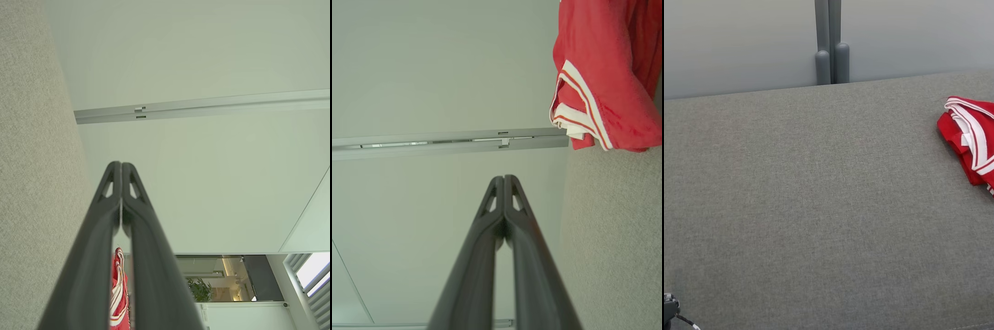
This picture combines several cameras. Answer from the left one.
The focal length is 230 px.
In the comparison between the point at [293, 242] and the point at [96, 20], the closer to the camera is the point at [96, 20].
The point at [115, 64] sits 64.2 cm from the camera.
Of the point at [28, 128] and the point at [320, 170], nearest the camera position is the point at [28, 128].
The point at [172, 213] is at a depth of 116.4 cm.
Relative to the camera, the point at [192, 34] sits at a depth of 62.1 cm.
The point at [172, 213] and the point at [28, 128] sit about 100.6 cm from each other.
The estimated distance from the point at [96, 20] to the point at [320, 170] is 101.7 cm.
